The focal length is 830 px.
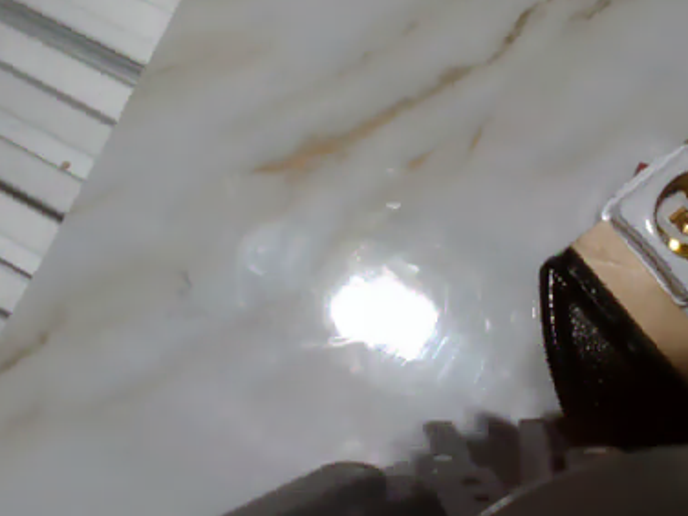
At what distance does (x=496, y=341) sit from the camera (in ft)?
1.114

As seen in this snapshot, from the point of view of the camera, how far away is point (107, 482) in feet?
1.127

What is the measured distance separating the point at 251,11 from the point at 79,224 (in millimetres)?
118

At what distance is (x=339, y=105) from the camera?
0.352m

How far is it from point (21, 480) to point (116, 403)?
1.97 inches

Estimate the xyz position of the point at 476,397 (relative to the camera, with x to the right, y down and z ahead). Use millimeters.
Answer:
(54, 57, 338)

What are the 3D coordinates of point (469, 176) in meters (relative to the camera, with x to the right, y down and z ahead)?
(0.053, -0.034, 0.346)

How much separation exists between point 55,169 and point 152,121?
47 mm

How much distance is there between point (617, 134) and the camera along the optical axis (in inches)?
13.53

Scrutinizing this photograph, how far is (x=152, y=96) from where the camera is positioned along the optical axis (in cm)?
35.8

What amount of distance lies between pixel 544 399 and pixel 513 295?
1.73 inches

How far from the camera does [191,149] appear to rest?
1.163ft

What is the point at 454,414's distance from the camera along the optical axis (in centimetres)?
33.8

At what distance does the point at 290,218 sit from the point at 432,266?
0.063 m

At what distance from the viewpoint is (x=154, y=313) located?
0.349 m

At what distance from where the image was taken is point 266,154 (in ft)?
1.155

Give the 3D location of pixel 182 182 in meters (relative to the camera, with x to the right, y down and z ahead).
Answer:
(-0.069, -0.032, 0.353)

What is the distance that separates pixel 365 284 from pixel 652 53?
0.154 metres
